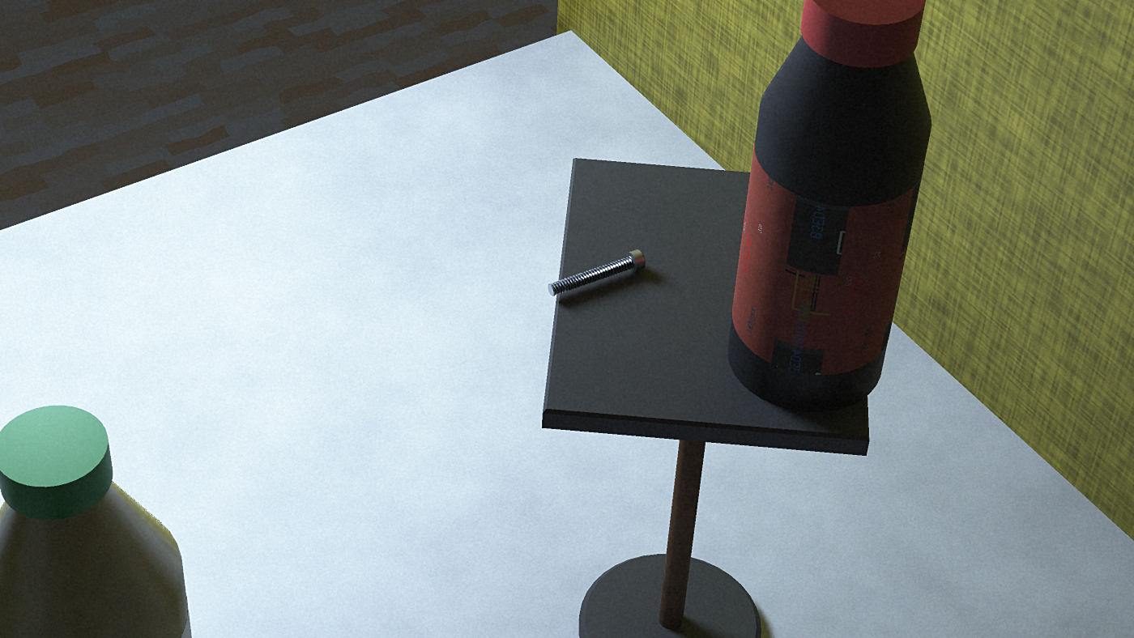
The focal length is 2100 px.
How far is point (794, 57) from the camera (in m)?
0.54
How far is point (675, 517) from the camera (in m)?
0.70
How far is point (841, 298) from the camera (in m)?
0.57
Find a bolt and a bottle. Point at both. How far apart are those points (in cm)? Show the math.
Bolt: at (599, 273), depth ≈ 63.0 cm
Bottle: at (830, 206), depth ≈ 54.6 cm
Offset in the image plane ≈ 6.1 cm
Depth offset = 63.0 − 54.6 = 8.4 cm
Distance = √(offset in the image plane² + depth offset²) = √(6.1² + 8.4²) = 10.4 cm
